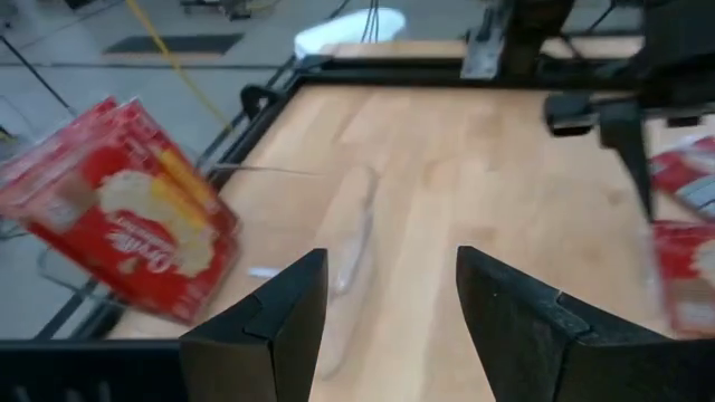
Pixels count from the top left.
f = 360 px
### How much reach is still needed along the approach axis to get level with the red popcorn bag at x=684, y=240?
Roughly 19.1 centimeters.

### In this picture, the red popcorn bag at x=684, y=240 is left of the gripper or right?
Should be right.

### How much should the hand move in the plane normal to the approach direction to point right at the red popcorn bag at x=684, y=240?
Shift 27.5 centimeters to the right and 8.2 centimeters down.

